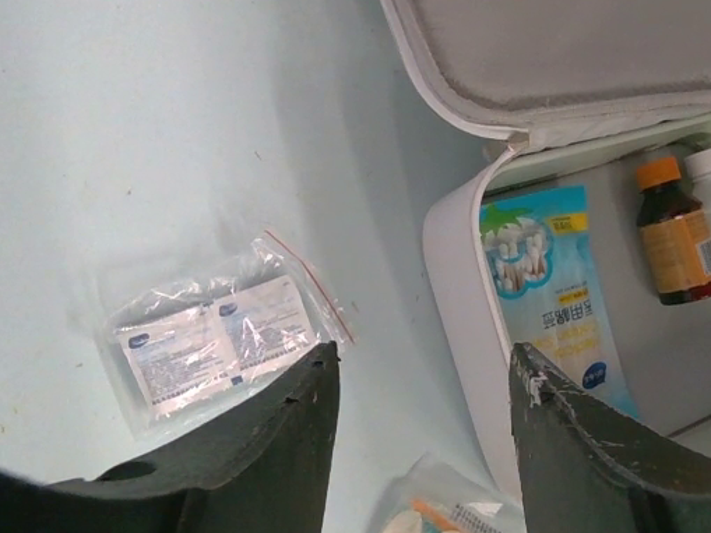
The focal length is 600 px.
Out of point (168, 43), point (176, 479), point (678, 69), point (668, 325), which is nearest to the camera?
point (176, 479)

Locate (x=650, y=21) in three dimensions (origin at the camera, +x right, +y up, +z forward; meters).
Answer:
(0.184, 0.154, 0.358)

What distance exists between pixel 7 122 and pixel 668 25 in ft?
1.286

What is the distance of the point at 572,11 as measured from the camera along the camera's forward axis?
1.162ft

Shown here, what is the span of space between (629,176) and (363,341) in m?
0.228

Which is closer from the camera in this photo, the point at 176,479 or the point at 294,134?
the point at 176,479

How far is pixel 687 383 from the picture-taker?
0.411 metres

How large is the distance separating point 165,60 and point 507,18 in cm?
20.4

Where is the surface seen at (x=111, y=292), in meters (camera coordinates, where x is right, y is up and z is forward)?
(-0.135, -0.015, 0.354)

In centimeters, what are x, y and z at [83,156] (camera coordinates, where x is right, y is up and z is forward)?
(-15.2, 6.2, 36.0)

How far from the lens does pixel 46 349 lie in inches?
13.58

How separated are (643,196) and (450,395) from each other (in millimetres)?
204

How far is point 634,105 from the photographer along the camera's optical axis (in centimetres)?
32.1

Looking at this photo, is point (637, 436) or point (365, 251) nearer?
point (637, 436)

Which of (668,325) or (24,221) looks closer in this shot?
(24,221)

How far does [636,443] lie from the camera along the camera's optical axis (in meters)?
0.080

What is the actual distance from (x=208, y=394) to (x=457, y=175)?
0.209 meters

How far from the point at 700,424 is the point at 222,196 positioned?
1.203ft

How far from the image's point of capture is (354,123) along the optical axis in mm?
393

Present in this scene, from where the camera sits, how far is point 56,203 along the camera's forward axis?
1.163ft

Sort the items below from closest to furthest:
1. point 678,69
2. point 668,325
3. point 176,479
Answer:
point 176,479, point 678,69, point 668,325

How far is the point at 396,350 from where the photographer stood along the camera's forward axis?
0.381 m

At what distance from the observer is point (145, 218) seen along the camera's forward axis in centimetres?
36.2
